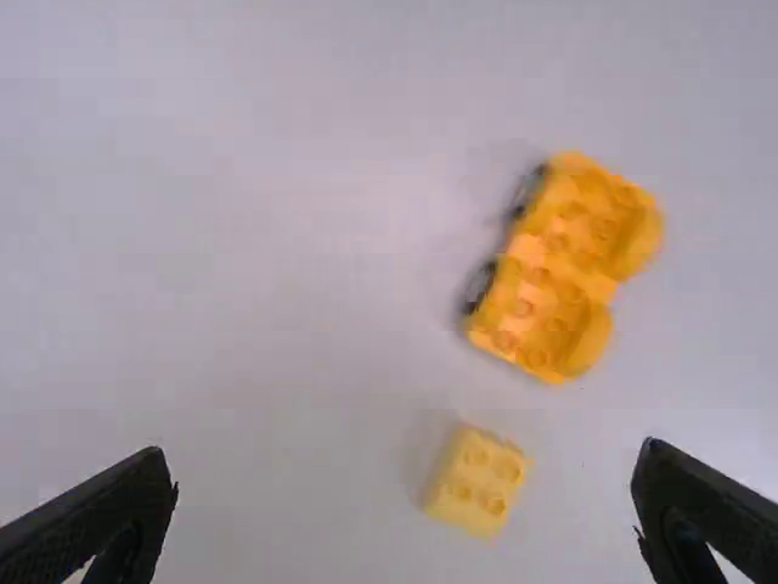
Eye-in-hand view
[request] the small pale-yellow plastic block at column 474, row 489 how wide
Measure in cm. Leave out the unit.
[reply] 3.6
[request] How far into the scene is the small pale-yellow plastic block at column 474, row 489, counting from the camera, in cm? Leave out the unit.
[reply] 20.6
